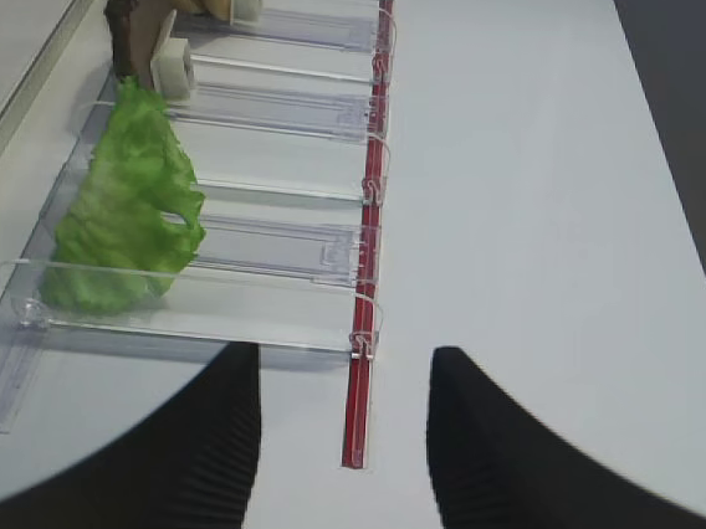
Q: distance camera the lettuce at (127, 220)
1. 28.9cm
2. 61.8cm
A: 1. 28.9cm
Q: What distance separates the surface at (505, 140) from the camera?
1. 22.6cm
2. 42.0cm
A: 2. 42.0cm
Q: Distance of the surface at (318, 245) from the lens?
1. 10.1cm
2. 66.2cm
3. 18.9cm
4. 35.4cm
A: 4. 35.4cm
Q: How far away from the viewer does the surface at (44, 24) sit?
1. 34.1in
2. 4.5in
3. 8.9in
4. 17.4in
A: 4. 17.4in
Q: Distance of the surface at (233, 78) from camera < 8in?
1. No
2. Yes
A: 1. No
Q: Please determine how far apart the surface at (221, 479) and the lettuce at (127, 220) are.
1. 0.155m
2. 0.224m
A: 2. 0.224m
